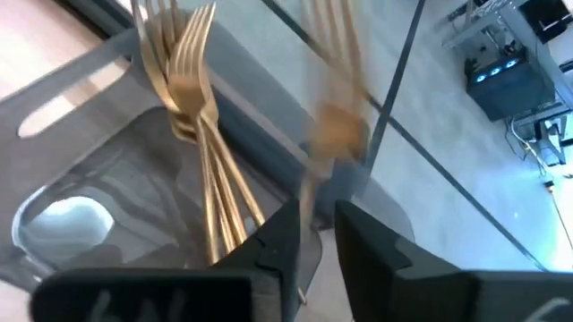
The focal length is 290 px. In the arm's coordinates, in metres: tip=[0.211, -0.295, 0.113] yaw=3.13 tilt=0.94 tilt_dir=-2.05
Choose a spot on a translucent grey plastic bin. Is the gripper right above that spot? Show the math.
Translucent grey plastic bin: pixel (81, 134)
Going straight down, the gripper lands at: (217, 251)
Offset right in the image ≈ -0.094 m
Offset up in the image ≈ 0.059 m
Image right, in the arm's axes = (cos(yaw), sin(yaw)) = (cos(3.13), sin(3.13)) = (-1.000, 0.012)
Image up, in the arm's axes = (-sin(yaw), cos(yaw)) = (-0.012, -1.000)
Move = offset right × image right + offset up × image up = -0.094 × (-1.000, 0.012) + 0.059 × (-0.012, -1.000) = (0.093, -0.060) m
Goal = tip + move = (0.211, -0.295) + (0.093, -0.060) = (0.304, -0.355) m
Length of the move = √(0.093² + (-0.060)²) = 0.111 m
Lined up (within 0.02 m)? 0.111 ≥ 0.02, so no
